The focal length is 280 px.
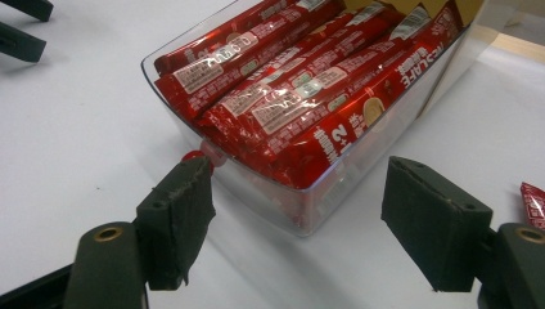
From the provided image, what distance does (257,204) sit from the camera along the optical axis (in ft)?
0.475

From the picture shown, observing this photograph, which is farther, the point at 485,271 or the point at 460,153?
the point at 460,153

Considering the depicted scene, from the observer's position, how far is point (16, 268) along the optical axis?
0.141 metres

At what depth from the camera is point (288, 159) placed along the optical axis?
4.47 inches

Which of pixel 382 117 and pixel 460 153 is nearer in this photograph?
pixel 382 117

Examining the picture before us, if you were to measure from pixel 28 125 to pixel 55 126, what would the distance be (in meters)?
0.020

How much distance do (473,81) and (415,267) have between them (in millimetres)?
194

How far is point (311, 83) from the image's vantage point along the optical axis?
14.4cm

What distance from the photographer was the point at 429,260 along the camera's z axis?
2.88 inches

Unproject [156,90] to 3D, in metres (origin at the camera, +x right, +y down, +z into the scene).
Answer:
(-0.062, -0.034, 0.150)

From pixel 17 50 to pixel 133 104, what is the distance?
120 mm

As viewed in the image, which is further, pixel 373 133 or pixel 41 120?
pixel 41 120

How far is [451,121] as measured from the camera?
0.707ft

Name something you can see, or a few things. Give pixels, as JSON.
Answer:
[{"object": "small red knob", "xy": [196, 155]}]

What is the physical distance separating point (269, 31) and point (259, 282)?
14.5 cm

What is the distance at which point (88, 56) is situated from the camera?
0.881ft

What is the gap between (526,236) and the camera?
0.201 feet

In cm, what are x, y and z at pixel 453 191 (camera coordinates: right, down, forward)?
(4.7, 1.0, 7.3)
